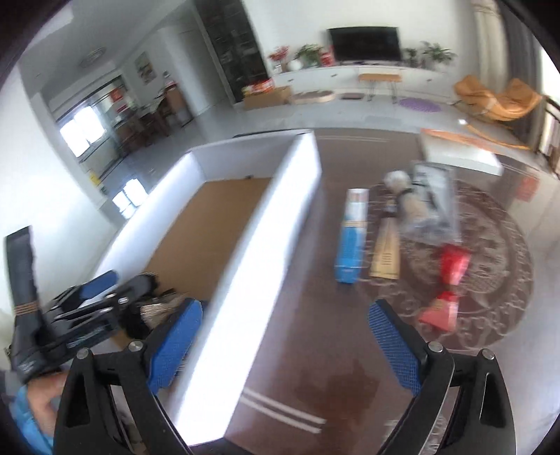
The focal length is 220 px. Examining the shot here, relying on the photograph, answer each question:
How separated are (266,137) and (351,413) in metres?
0.44

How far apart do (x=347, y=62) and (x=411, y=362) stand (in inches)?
120.07

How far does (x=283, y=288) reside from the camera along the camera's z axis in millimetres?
275

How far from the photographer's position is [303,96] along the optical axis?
2282 mm

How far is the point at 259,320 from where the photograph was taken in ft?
0.75

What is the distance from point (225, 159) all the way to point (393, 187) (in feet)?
1.14

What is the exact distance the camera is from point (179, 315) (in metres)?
0.09

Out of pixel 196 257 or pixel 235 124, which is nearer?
pixel 196 257

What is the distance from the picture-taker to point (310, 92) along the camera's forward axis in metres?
2.32

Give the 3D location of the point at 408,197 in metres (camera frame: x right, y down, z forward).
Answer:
(0.181, -0.063, 0.273)

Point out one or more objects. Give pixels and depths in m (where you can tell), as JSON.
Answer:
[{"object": "tan flat pack", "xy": [385, 255], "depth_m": 0.264}, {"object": "round patterned mat", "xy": [496, 252]}, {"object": "dark table", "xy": [280, 350], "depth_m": 0.225}, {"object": "blue-and-white carton", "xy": [351, 241], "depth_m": 0.241}, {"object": "clear plastic bag", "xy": [430, 207]}]

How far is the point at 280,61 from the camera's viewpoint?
2.23 metres

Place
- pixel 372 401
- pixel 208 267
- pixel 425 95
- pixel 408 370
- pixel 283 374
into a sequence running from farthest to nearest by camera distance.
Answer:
pixel 425 95
pixel 208 267
pixel 283 374
pixel 372 401
pixel 408 370

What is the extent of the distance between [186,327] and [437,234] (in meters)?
0.32

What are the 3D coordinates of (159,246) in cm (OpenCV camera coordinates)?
(-26.3, 1.2, 40.4)

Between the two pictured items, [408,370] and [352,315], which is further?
[352,315]

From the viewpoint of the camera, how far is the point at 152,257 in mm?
392

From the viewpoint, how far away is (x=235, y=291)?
18.5 cm
